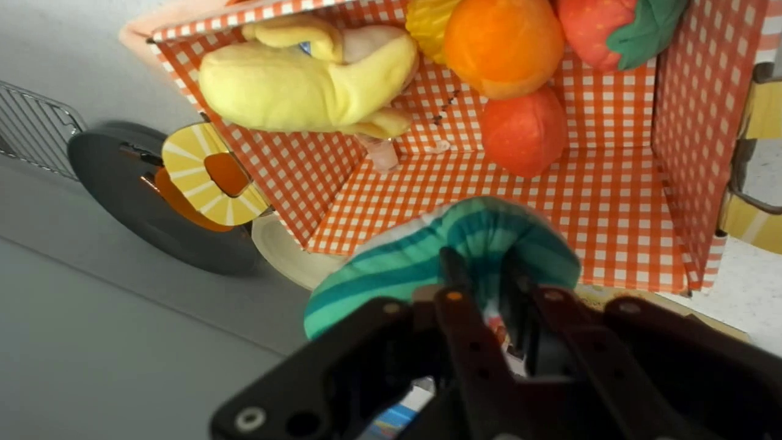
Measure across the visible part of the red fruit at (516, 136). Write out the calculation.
Actual span ≈ 5.0 cm
Opposite edges: (483, 145), (566, 124)
Apparent span = √((566 − 483)² + (145 − 124)²) = 86 px
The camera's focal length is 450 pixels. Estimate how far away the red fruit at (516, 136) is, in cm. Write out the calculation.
Distance = focal length × actual span ÷ apparent span = 450 × 5.0 ÷ 86 = 26.2 cm
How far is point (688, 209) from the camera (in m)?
0.23
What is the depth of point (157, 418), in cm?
53.6
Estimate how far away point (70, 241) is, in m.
0.65
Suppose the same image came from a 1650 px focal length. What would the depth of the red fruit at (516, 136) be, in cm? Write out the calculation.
Distance = focal length × actual span ÷ apparent span = 1650 × 5.0 ÷ 86 = 95.9 cm
